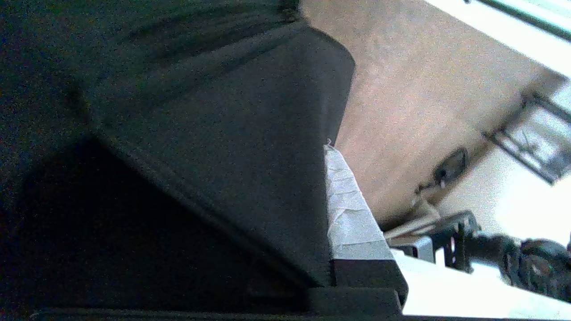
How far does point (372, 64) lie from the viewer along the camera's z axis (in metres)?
0.694

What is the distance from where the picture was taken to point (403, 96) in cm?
87.1

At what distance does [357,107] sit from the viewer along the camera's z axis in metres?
0.792
